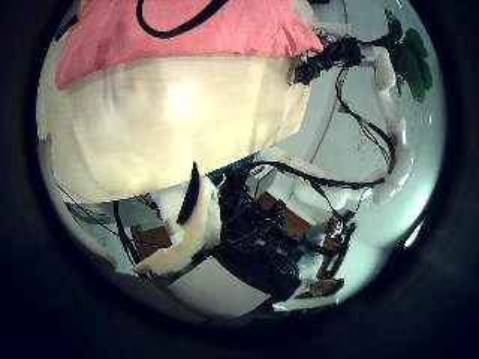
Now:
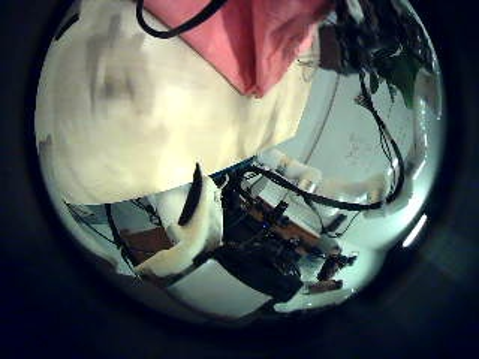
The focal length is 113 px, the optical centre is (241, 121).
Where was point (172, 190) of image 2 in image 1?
[174, 187]
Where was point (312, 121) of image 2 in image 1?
[319, 115]
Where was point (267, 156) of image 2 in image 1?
[270, 152]
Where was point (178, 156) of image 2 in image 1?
[175, 157]
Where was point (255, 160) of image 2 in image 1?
[259, 156]
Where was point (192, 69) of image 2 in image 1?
[178, 78]
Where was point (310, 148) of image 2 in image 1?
[318, 143]
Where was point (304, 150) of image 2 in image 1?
[312, 144]
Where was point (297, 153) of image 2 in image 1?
[305, 147]
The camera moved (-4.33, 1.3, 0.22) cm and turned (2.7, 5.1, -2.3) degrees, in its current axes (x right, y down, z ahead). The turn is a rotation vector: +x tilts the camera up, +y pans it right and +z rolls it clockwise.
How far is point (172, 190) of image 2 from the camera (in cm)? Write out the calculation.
In image 1: (174, 187)
Lens distortion: too large to triangulate
Depth: about 22.5 cm
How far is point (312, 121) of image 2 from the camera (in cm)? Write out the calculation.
In image 1: (319, 115)
Lens distortion: too large to triangulate
Depth: about 107.1 cm
